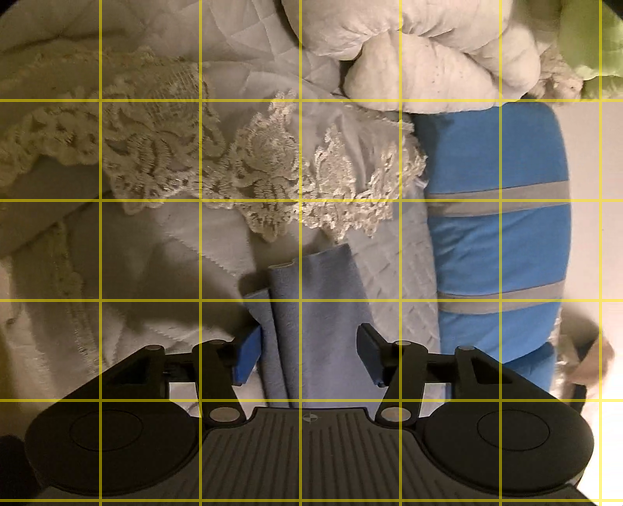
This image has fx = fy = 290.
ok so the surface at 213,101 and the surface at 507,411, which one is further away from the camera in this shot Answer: the surface at 213,101
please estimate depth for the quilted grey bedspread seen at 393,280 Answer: about 14.7 inches
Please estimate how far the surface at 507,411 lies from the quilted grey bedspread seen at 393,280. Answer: about 12.9 inches
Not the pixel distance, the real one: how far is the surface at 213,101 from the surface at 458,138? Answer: about 18.2 inches
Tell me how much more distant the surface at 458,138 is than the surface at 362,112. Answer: about 3.6 inches
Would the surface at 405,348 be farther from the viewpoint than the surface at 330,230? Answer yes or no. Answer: no
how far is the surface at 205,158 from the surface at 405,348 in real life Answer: about 4.9 inches
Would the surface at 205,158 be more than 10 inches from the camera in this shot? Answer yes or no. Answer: no
